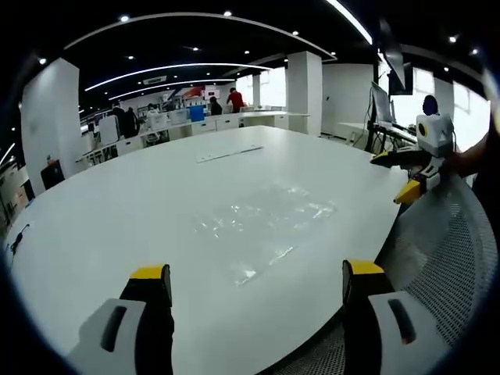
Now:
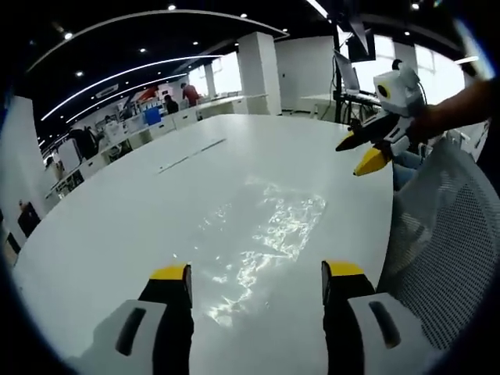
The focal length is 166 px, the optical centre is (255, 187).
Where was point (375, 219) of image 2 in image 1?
[375, 229]
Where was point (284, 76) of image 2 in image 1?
[328, 100]
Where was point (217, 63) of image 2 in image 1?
[265, 75]
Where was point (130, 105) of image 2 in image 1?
[175, 99]
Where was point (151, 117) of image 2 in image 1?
[195, 114]
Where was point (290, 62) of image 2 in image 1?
[335, 86]
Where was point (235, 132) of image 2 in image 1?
[273, 143]
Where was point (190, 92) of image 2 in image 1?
[235, 98]
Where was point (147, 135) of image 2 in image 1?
[188, 130]
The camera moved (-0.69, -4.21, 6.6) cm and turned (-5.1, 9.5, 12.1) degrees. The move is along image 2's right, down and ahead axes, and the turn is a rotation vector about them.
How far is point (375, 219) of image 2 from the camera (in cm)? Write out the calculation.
Match in image 1: (375, 229)
Lens distortion: too large to triangulate
Estimated depth: about 21.7 cm
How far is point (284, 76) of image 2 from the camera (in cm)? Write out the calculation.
Match in image 1: (328, 100)
Lens distortion: too large to triangulate
Estimated depth: about 398.6 cm
